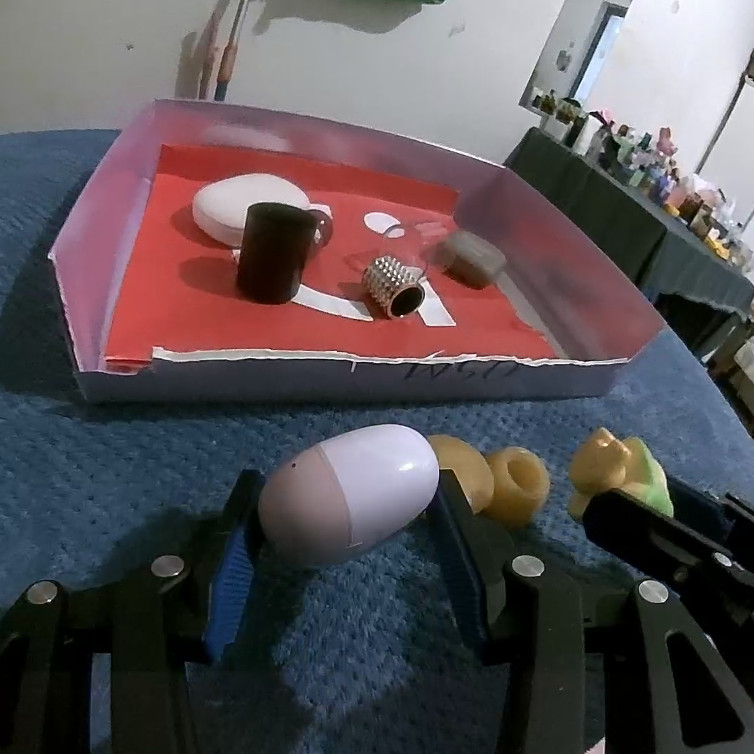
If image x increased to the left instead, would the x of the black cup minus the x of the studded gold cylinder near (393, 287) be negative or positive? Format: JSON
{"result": "positive"}
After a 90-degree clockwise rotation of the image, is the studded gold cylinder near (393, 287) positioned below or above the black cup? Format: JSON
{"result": "below"}
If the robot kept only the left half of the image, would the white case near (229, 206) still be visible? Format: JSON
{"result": "yes"}
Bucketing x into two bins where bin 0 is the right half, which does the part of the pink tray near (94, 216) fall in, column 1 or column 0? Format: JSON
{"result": "column 1"}
